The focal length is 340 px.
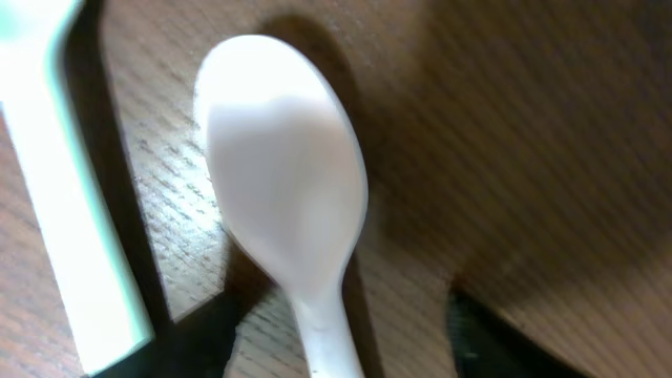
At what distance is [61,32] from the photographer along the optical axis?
0.067 m

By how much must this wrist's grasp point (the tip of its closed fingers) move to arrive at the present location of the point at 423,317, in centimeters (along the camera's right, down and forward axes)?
(2.5, 0.3, 0.2)

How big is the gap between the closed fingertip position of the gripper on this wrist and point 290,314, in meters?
0.013

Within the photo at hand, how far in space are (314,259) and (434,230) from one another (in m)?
0.032

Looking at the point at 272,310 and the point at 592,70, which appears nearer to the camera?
the point at 592,70

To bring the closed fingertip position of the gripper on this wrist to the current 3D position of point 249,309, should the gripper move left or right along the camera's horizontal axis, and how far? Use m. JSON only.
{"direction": "left", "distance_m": 0.024}

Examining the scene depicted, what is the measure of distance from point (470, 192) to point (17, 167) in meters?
0.109

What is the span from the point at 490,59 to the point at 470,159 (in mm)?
22

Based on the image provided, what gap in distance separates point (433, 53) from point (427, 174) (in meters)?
0.027

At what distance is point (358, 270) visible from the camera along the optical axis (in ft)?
0.300

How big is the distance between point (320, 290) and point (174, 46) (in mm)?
62

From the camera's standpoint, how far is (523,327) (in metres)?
0.099

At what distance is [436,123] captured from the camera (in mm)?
76

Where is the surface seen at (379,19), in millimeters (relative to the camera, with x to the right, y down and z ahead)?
(8, -34, 68)

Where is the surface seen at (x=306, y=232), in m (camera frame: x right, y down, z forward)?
(-0.007, 0.009, 0.074)

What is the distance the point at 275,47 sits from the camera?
6.2 centimetres

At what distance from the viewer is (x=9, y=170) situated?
80 mm

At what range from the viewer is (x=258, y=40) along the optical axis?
0.210ft

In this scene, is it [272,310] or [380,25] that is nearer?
[380,25]

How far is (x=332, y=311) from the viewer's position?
82 mm

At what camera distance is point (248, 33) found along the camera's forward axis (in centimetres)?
6.9

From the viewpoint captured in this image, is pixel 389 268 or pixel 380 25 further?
pixel 389 268

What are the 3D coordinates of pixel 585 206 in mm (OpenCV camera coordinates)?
(62, 4, 84)
